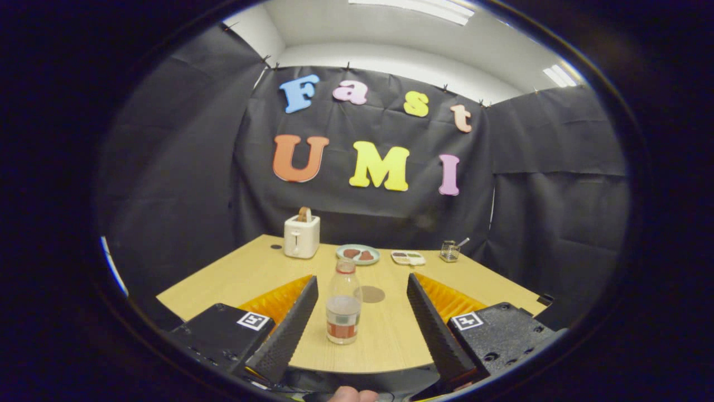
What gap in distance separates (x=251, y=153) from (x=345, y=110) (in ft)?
2.107

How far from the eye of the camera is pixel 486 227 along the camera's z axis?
1173mm

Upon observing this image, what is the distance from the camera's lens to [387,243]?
40.81 inches

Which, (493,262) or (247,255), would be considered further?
(493,262)

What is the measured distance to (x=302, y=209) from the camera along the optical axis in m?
0.749

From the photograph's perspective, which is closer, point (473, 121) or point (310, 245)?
point (310, 245)

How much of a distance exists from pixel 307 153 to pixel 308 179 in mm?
170

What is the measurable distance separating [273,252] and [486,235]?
1.435 m

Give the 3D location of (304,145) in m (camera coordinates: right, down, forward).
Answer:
(-0.330, -0.406, 0.943)

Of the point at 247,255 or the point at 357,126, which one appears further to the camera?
the point at 357,126

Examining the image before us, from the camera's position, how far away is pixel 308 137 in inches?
37.39

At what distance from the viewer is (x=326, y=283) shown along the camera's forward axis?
52.3 centimetres

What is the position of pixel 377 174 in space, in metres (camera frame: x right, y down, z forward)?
(0.084, -0.218, 1.016)

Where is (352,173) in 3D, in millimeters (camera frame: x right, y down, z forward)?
(-57, -216, 991)

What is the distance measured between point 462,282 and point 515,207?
0.912 metres

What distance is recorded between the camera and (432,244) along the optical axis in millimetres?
1104

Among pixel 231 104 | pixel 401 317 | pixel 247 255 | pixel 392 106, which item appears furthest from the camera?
pixel 392 106

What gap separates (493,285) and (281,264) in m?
0.813

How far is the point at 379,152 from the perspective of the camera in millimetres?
1026

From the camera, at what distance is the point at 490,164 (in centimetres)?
116.9

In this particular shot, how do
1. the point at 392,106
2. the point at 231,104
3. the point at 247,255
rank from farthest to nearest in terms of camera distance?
the point at 392,106, the point at 231,104, the point at 247,255

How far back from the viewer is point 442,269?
68.2cm

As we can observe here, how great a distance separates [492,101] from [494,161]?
970mm
